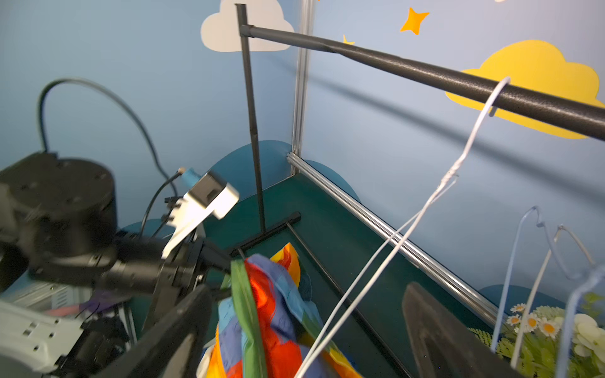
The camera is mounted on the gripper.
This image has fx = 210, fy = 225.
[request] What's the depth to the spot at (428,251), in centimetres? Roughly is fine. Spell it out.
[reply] sixty-eight centimetres
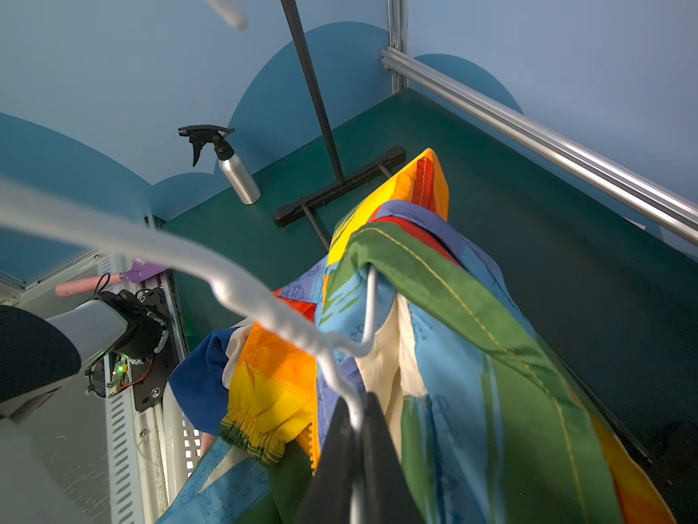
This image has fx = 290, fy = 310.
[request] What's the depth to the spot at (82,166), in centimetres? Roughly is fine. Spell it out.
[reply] fifty-seven centimetres
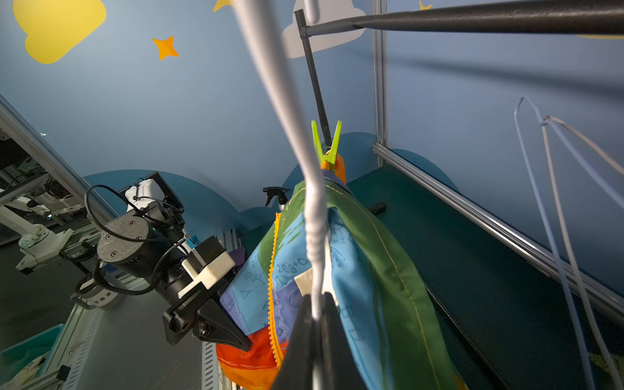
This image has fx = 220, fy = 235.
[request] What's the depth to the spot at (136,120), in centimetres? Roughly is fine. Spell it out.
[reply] sixty-four centimetres
